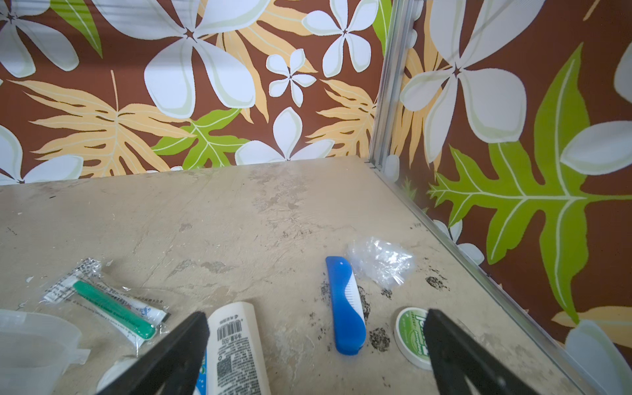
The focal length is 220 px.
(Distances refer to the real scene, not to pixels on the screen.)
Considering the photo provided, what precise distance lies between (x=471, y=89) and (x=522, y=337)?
0.952 ft

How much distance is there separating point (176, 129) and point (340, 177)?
1.105 ft

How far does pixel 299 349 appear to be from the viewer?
0.635 ft

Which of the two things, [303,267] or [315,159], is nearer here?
[303,267]

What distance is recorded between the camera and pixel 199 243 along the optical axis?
0.289m

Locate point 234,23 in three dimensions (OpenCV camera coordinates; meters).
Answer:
(-0.137, -0.278, 0.381)

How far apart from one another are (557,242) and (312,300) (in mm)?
269

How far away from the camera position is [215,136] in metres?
0.463

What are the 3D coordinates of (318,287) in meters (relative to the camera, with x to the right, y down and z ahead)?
(0.004, 0.093, 0.243)

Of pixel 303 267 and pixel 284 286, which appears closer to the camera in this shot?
pixel 284 286

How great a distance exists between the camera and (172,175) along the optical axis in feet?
1.414

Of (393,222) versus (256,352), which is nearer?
(256,352)

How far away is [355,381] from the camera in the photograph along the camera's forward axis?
0.176m

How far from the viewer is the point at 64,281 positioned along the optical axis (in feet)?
0.696

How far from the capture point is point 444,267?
0.268 meters

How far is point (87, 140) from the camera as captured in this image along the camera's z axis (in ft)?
1.352

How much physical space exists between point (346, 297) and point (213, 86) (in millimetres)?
414

